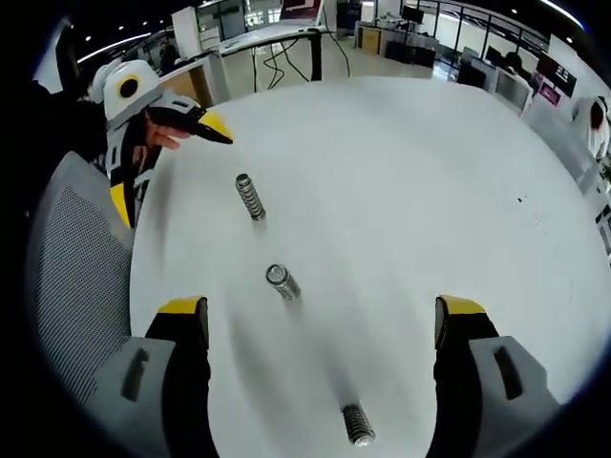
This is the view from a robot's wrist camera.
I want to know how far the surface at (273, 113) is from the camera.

About 372 mm

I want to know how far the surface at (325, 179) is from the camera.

About 250 mm

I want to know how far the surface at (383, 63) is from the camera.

About 2624 mm

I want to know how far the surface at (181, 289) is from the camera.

About 169 mm

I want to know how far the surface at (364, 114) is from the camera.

About 354 mm

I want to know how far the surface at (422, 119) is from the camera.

About 351 mm

